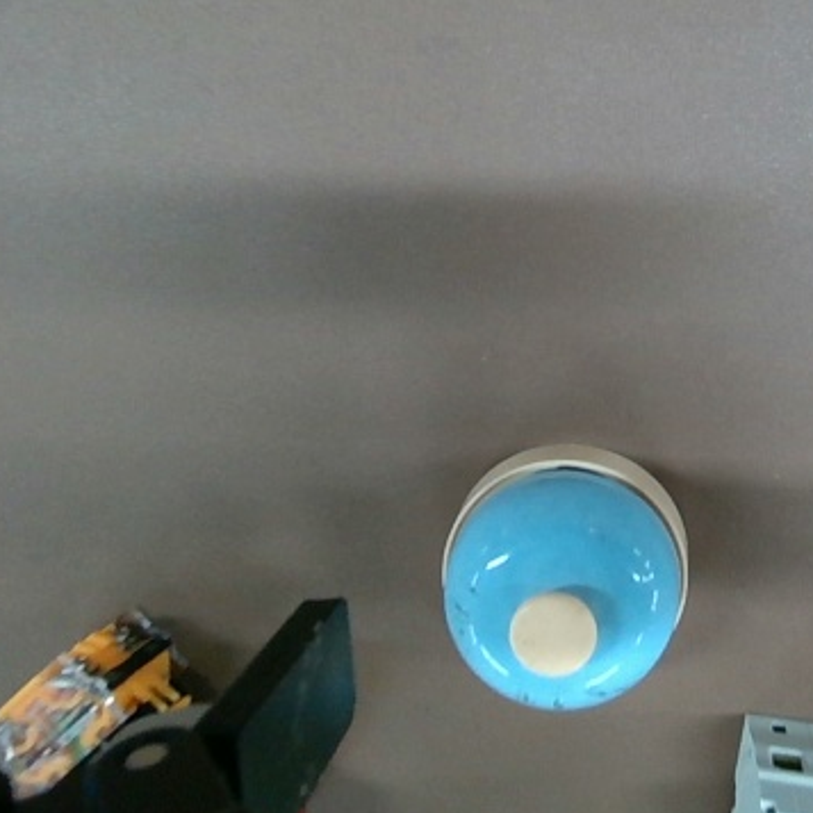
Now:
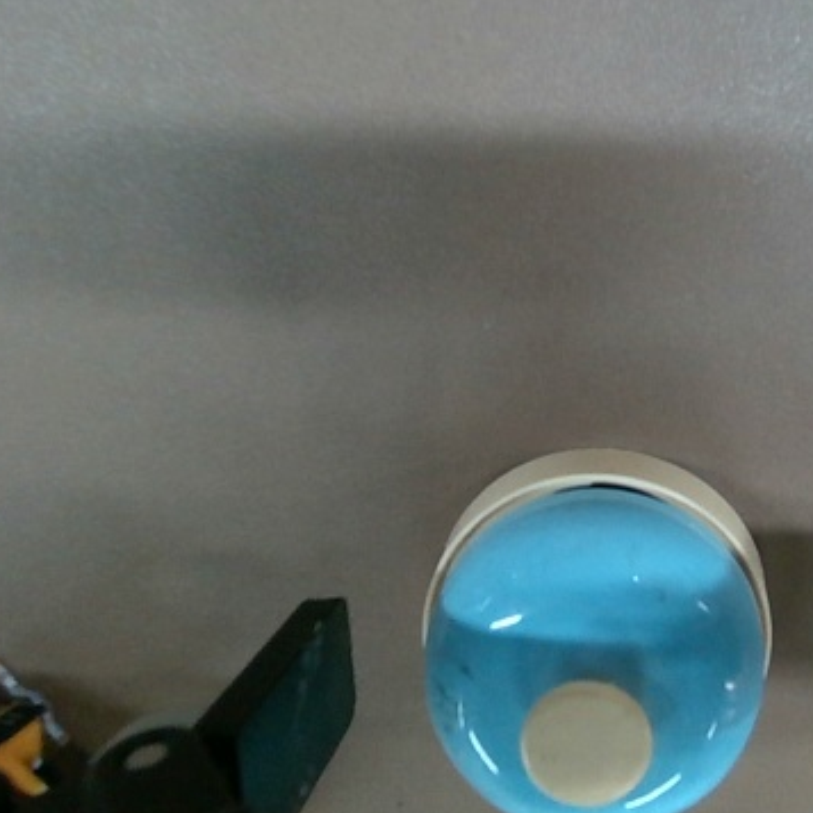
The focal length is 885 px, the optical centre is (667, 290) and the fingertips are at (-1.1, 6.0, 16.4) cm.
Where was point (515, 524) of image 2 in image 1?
[504, 497]
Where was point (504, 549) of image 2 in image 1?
[497, 513]
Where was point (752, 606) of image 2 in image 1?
[673, 552]
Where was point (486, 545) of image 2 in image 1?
[484, 510]
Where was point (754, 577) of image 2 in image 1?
[674, 531]
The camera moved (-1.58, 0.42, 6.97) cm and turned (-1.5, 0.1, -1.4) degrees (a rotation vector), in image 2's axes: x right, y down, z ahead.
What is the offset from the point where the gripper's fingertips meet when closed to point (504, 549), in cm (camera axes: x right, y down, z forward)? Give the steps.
Match in image 1: (497, 513)
Lens distortion: small
Corrected for the turn = (497, 513) rotated by (1.5, -0.1, 1.4) degrees = (491, 484)
Parallax in y = 484 - 549 = -65 px
Pixels from centre = 484 - 290 = 194 px
Depth = (focal length × move down - pixels from centre × move ahead) / parallax = (885 × 0.42 - 194 × 6.97) / (-65) = (371.7 - 1352.18) / (-65) = -980.48 / (-65) = 15.1 cm
Right of the camera = (x - centre x) × depth / focal length = (504 - 667) × 15.1 / 885 = -2.8 cm
Down from the camera = (y - centre y) × depth / focal length = (549 - 290) × 15.1 / 885 = 4.4 cm
From the fingertips = (right, down, depth) - fingertips = (-2.8, 4.4, 15.1) - (-1.1, 6.0, 16.4) = (-1.7, -1.6, -1.3) cm
Would closing now pinch that exact spot? maybe
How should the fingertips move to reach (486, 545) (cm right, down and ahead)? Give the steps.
Match in image 1: (484, 510)
Lens distortion: small
Corrected for the turn = (484, 510) rotated by (1.5, -0.1, 1.4) degrees = (478, 481)
Parallax in y = 481 - 545 = -64 px
Pixels from centre = 481 - 290 = 191 px
Depth = (focal length × move down - pixels from centre × move ahead) / parallax = (885 × 0.42 - 191 × 6.97) / (-64) = (371.7 - 1331.27) / (-64) = -959.57 / (-64) = 15.0 cm
Right of the camera = (x - centre x) × depth / focal length = (486 - 667) × 15.0 / 885 = -3.1 cm
Down from the camera = (y - centre y) × depth / focal length = (545 - 290) × 15.0 / 885 = 4.3 cm
From the fingertips = (right, down, depth) - fingertips = (-3.1, 4.3, 15.0) - (-1.1, 6.0, 16.4) = (-2.0, -1.7, -1.4) cm
Would closing now pinch that exact spot? no
